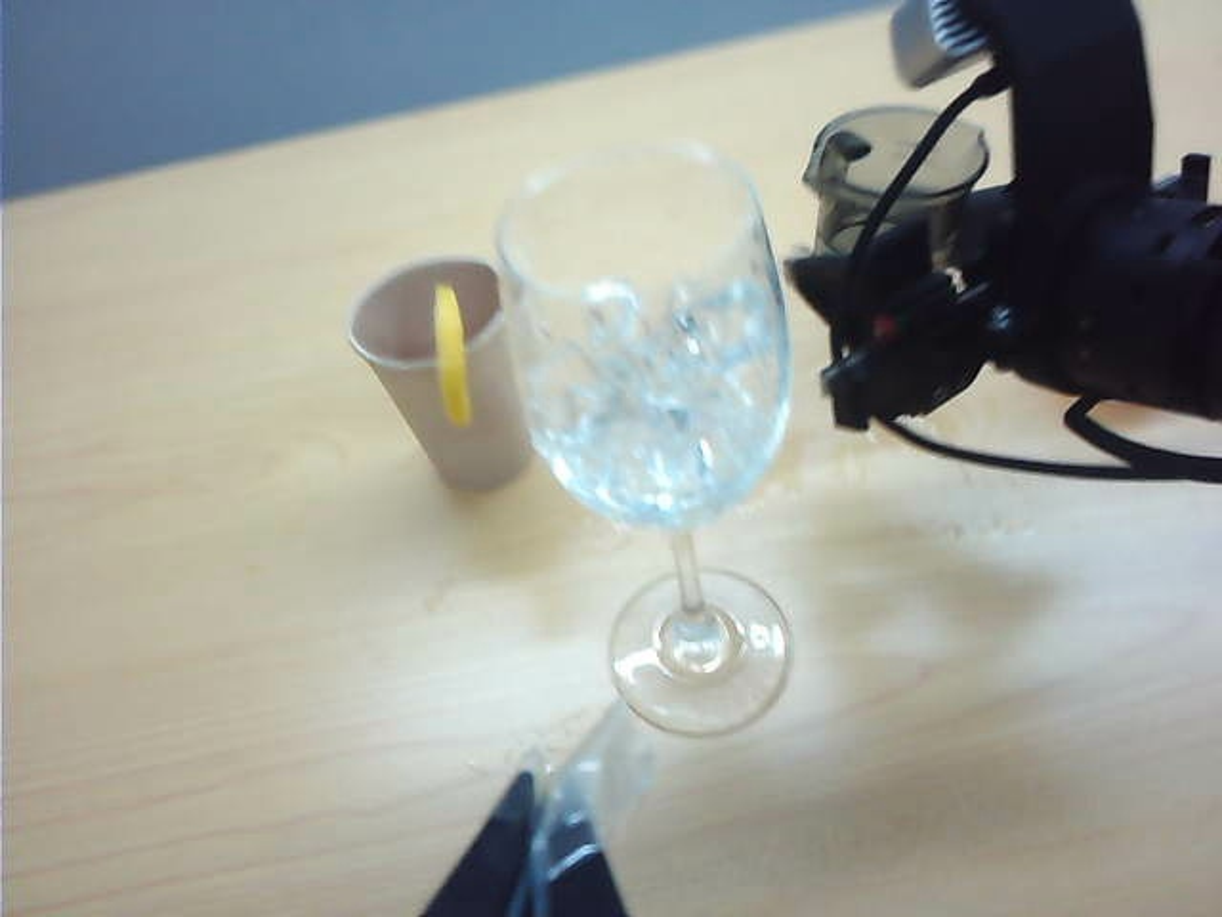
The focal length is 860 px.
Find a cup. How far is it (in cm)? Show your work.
Position in the image: (478, 457)
Edge pixels: (414, 262), (459, 487)
Span in pixels = √((459 − 414)² + (487 − 262)²) = 229 px
True span ≈ 10.9 cm
Depth = focal length × true span ÷ span in pixels = 860 × 10.9 ÷ 229 = 40.9 cm
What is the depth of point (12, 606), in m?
0.428
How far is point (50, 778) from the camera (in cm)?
36.0
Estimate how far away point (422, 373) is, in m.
0.359
